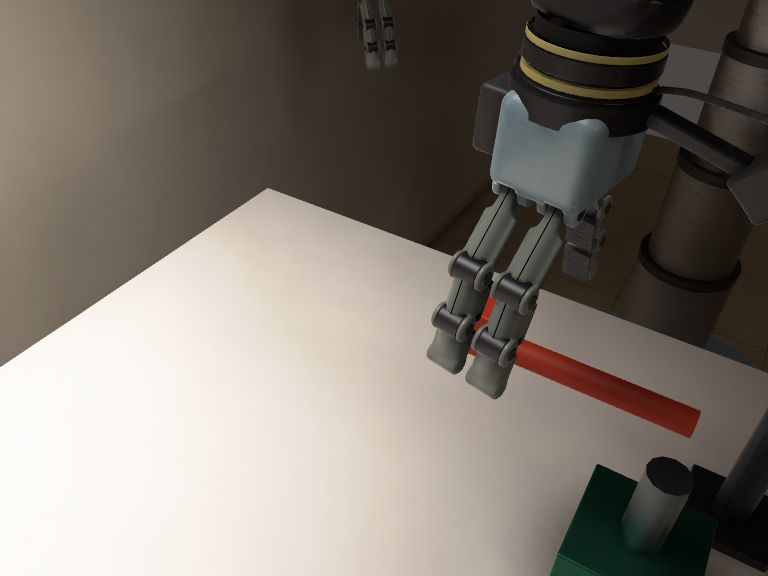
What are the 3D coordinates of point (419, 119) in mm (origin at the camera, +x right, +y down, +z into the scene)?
(92, -435, 1746)

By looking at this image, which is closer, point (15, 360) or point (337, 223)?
point (15, 360)

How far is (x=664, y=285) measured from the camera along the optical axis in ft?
3.66

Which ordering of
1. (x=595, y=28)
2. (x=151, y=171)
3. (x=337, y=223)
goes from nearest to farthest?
(x=595, y=28)
(x=337, y=223)
(x=151, y=171)

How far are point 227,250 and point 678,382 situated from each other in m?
0.52

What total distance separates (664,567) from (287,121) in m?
1.02

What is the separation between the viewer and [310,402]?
63.8 centimetres

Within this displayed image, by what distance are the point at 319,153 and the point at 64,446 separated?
36.08 inches

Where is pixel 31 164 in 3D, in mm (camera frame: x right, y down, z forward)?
(-436, -153, 837)

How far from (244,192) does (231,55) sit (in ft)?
0.81

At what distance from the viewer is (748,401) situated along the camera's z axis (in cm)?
65.6

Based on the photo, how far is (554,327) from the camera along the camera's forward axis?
28.75 inches

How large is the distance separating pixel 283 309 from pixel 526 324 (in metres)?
0.44

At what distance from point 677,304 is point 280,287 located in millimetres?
698

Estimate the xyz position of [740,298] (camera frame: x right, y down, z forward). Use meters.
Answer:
(1.034, 0.030, 1.961)

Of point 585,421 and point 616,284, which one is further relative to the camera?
point 616,284

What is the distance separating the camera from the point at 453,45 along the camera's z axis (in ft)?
5.79

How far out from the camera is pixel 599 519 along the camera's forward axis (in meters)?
0.48

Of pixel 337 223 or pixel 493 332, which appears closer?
pixel 493 332

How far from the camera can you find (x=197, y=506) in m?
0.55

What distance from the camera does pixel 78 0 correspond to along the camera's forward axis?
814 mm

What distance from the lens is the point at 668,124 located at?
0.29m

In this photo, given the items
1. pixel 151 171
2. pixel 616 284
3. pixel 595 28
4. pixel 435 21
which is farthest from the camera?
pixel 616 284
